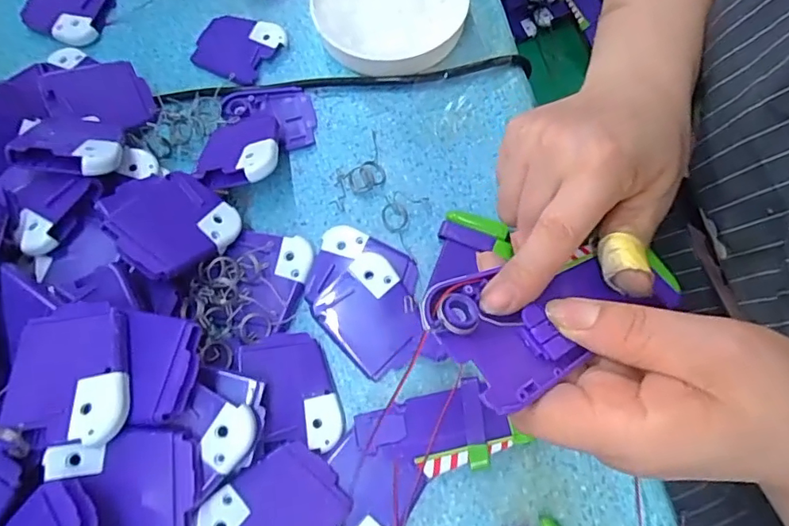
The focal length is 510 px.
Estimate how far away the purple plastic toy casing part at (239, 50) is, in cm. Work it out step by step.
Opposite edges: (204, 28), (274, 56)
Real size ≈ 5.5 cm
Size in pixels = √((274 − 204)² + (56 − 28)²) = 75 px
Distance from the camera = focal length × real size / size in pixels = 510 × 5.5 / 75 = 37.4 cm
